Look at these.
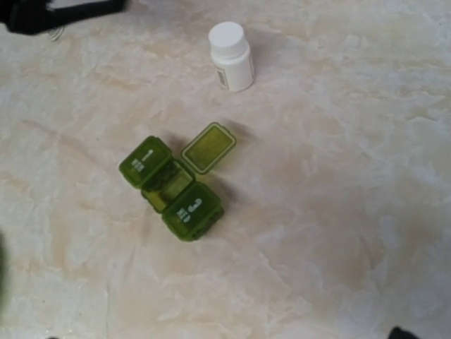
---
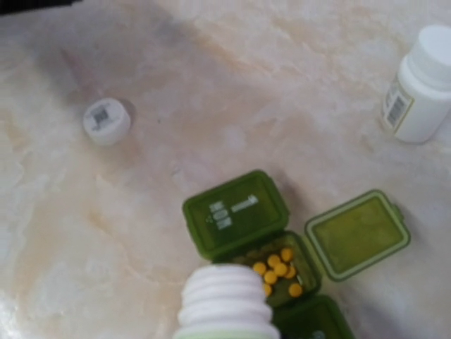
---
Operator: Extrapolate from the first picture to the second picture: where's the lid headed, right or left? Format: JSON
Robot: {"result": "right"}
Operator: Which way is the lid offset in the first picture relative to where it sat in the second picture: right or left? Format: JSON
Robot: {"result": "left"}
